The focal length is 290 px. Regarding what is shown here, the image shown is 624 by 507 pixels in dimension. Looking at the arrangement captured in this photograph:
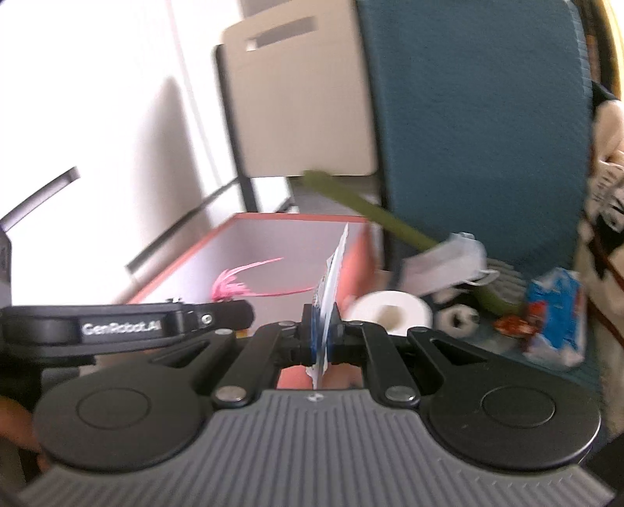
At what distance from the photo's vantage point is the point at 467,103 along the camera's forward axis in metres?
0.348

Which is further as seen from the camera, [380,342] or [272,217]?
[272,217]

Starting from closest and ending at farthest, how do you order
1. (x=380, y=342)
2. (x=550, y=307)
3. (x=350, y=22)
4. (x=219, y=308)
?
(x=380, y=342), (x=219, y=308), (x=550, y=307), (x=350, y=22)

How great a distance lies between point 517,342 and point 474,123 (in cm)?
32.8

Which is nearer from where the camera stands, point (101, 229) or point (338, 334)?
point (338, 334)

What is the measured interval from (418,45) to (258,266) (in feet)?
1.740

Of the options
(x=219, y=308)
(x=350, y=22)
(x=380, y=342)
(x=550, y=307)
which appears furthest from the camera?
(x=350, y=22)

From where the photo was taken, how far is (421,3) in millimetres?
292

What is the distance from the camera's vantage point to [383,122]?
0.411m

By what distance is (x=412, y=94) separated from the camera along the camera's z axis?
37.2 centimetres

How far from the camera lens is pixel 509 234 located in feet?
1.349

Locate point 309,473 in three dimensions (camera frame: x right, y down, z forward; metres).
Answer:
(-0.001, 0.037, 0.035)

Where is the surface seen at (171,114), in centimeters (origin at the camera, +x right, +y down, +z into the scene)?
(-34.9, -30.3, 58.2)

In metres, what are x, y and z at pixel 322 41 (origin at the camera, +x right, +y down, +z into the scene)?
(0.009, -0.334, 0.398)

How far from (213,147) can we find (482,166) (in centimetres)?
65.7

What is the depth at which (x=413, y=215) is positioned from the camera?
0.463 m

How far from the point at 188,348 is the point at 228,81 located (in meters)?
0.594

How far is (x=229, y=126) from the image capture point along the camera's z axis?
573 millimetres

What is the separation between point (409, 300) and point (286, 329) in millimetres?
264

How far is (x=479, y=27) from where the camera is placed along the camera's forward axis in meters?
0.278

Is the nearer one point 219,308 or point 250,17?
point 219,308

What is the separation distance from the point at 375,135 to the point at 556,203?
330 mm

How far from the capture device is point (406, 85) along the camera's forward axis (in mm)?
369
